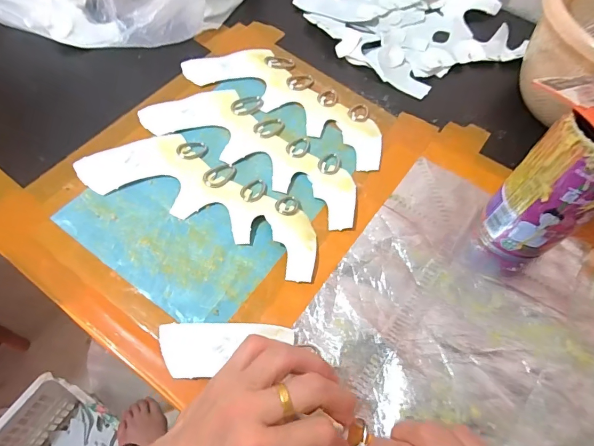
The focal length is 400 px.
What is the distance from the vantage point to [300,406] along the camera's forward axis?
0.719ft

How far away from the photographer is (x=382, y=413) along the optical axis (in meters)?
0.277

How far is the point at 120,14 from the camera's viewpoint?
0.448m

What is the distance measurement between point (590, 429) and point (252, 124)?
372mm

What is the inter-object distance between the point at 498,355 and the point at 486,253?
9.1 centimetres

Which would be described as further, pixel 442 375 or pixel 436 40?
pixel 436 40

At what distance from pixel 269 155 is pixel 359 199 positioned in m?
0.095

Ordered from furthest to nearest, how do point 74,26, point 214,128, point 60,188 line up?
point 74,26
point 214,128
point 60,188

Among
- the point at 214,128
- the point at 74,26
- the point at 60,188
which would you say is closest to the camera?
the point at 60,188

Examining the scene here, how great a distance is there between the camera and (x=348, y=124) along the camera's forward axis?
417 millimetres

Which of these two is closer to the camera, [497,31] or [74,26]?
[74,26]

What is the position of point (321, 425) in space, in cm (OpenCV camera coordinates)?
(1.4, 11.8, 22.2)

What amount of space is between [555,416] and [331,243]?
206 millimetres

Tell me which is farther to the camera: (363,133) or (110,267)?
(363,133)

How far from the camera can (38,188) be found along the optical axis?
1.130 feet

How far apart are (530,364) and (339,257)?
16.3 cm

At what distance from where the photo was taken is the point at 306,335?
11.86 inches

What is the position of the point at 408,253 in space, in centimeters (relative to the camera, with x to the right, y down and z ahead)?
(9.4, 2.7, 34.6)

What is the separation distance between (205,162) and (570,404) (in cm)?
35.0

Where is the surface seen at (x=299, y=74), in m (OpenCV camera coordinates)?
(0.001, -0.156, 0.452)

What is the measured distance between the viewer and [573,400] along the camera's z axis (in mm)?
292

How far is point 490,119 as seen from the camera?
0.445 metres

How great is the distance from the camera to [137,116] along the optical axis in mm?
399
